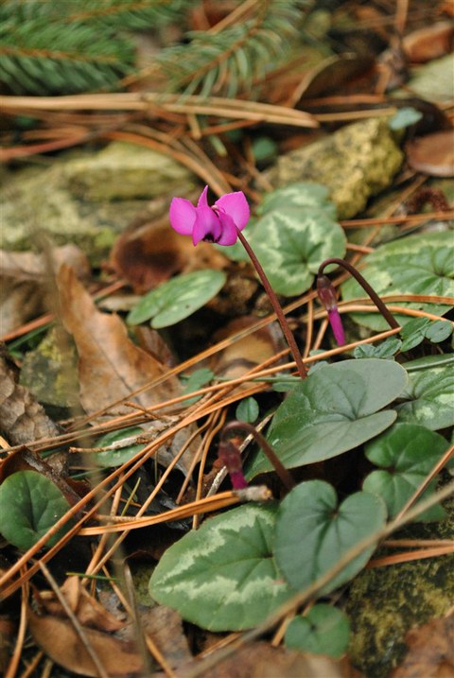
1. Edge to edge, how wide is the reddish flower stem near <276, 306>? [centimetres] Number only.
0.2
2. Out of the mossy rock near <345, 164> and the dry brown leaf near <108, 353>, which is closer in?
dry brown leaf
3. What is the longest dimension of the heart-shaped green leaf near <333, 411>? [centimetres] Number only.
5.1
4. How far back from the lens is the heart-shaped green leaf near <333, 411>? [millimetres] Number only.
285
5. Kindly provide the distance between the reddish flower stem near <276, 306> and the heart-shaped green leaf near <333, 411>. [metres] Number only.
0.034
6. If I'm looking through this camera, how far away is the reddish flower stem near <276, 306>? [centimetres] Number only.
29.4
